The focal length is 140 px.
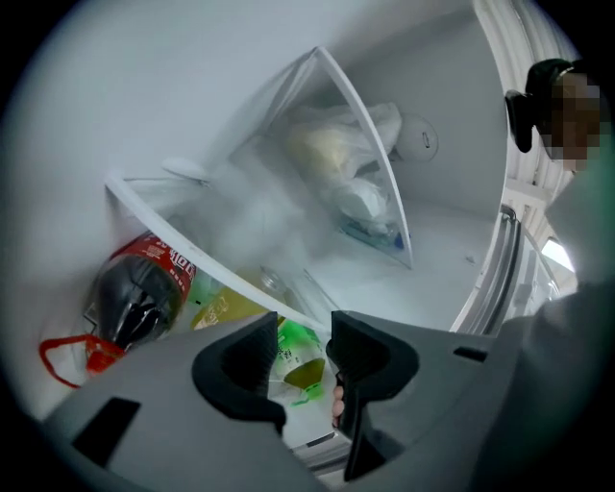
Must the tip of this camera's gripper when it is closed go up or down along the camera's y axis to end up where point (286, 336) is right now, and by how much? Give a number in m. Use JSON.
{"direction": "down", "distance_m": 0.143}

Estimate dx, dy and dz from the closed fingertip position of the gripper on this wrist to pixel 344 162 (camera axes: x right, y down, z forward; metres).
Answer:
(0.056, -0.205, 0.144)

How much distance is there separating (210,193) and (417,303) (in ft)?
1.729

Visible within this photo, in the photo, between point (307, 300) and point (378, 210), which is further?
point (307, 300)

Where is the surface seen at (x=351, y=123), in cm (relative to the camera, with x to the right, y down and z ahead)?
(8.1, -23.9, 23.9)

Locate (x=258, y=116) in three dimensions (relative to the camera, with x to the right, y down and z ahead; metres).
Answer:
(-0.089, -0.211, 0.191)

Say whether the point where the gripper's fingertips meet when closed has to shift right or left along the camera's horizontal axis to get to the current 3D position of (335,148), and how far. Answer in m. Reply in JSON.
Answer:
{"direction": "right", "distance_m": 0.037}

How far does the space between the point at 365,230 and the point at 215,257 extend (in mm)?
405

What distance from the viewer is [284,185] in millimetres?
380

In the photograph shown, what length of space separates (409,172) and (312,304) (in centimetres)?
45.1

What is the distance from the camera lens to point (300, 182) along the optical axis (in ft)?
1.302

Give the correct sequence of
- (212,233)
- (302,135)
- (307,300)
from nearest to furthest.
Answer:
(302,135), (212,233), (307,300)

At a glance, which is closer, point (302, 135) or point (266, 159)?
point (302, 135)

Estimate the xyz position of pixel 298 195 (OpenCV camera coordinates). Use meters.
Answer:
(-0.036, -0.135, 0.407)

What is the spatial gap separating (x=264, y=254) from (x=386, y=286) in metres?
0.338

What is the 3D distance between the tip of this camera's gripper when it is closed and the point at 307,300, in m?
0.324

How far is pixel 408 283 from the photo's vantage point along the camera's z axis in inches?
11.45

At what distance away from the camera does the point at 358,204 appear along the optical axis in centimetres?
29.1

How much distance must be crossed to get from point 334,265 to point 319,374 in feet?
0.954

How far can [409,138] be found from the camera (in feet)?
0.823

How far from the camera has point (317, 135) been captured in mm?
229

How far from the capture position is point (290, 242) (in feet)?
1.451

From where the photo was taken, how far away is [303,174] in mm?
374

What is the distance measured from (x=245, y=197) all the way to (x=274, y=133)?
17.7 cm

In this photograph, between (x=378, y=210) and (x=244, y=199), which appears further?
(x=244, y=199)

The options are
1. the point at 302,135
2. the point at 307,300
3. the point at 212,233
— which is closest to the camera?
the point at 302,135

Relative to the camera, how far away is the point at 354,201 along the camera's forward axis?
0.977 ft
